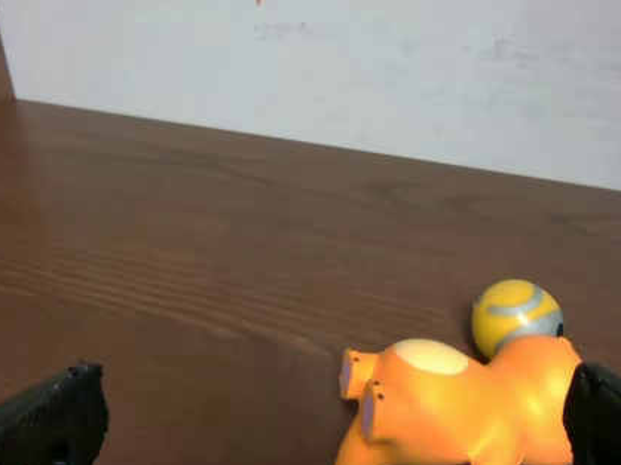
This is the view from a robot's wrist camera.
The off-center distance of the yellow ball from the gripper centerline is 0.119 m right.
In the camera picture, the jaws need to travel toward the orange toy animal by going down.
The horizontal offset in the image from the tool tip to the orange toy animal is 0.057 m right.
